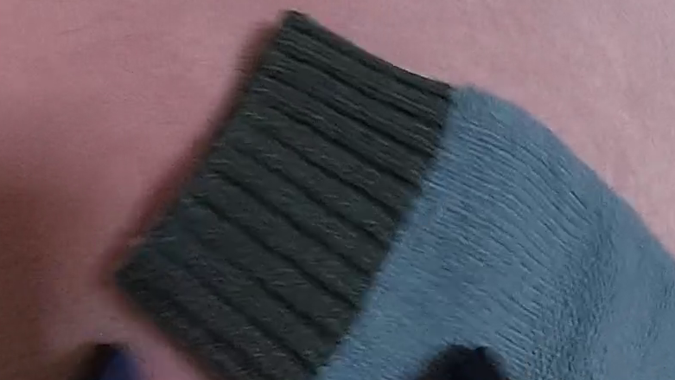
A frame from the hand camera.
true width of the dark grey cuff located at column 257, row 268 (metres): 0.042
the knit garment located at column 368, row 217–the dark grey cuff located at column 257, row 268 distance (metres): 0.026
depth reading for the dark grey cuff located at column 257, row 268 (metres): 0.106
